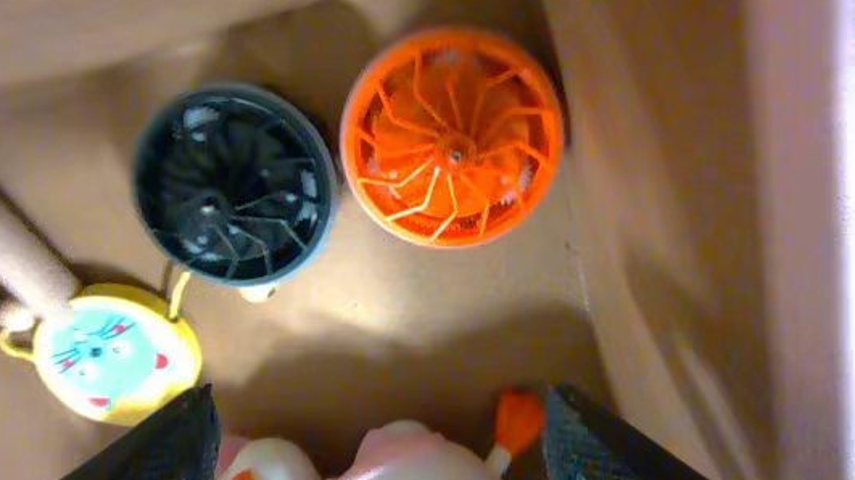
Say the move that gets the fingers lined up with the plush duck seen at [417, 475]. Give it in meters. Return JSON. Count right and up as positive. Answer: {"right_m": 0.01, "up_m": -0.06}
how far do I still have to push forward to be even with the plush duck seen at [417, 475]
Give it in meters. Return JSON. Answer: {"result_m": 0.04}
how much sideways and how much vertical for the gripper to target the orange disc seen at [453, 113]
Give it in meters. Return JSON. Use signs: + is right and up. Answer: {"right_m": 0.02, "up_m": 0.04}
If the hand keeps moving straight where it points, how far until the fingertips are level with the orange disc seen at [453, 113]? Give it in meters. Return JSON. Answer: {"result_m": 0.06}
